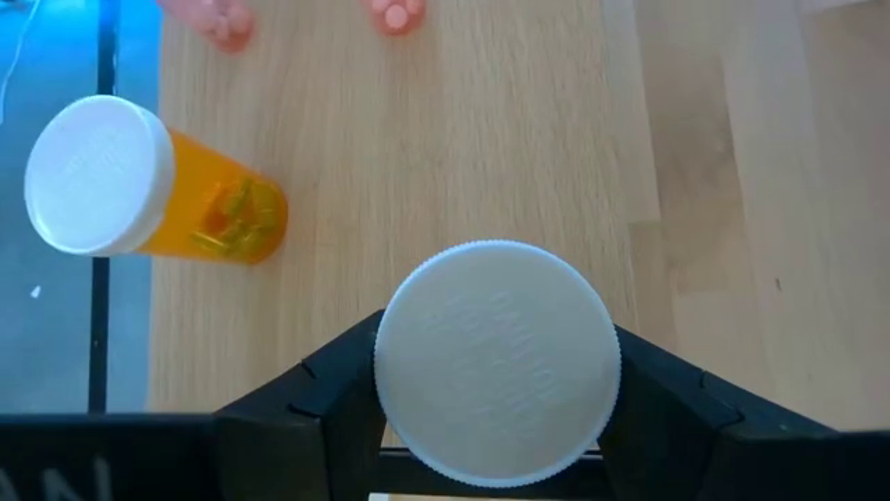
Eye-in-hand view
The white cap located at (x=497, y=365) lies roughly 1 inch from the fingertips.
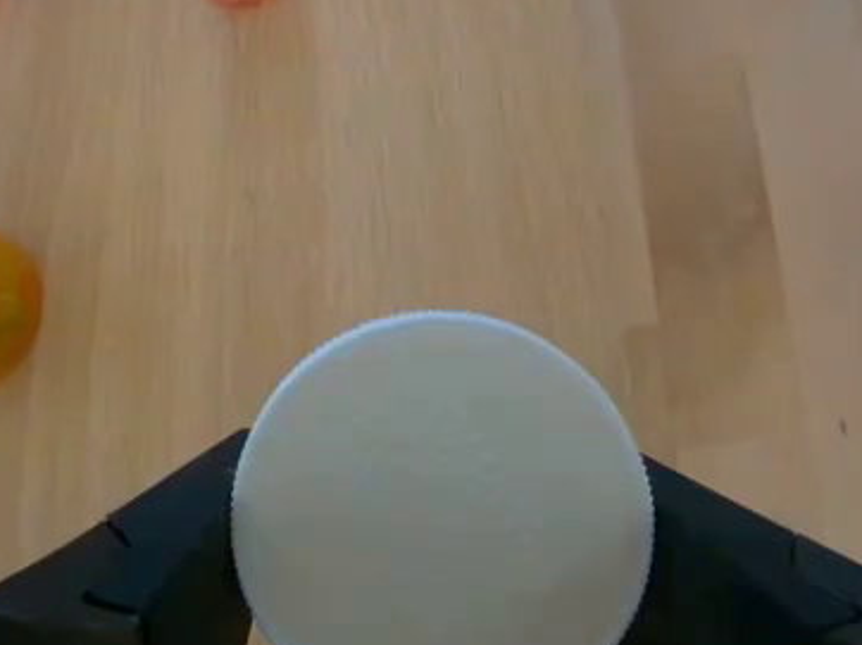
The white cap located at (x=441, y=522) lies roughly 1 inch from the fingertips.
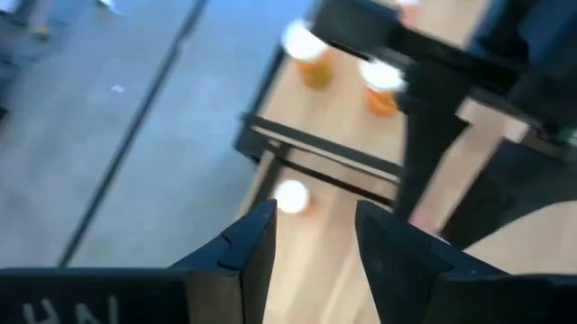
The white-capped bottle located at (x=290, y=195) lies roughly 12 inches from the fingertips.
